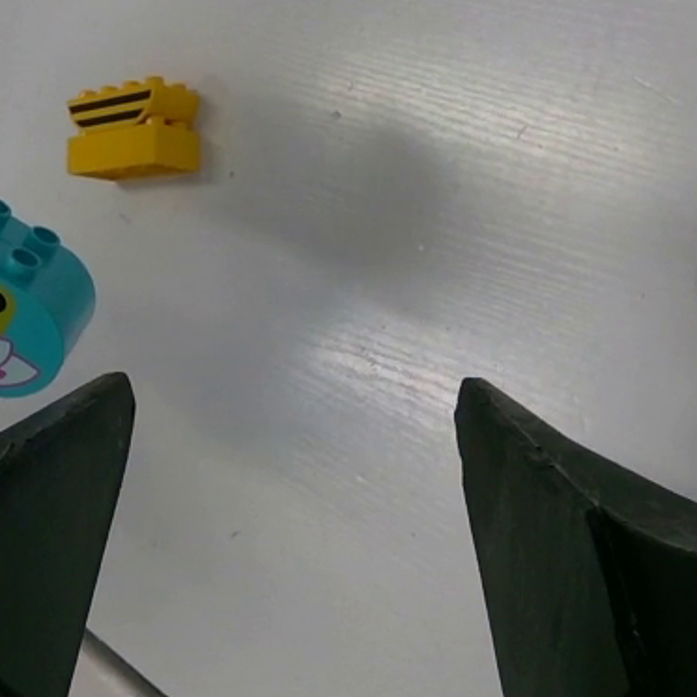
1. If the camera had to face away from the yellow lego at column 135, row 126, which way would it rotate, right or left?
right
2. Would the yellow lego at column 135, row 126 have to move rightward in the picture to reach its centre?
yes
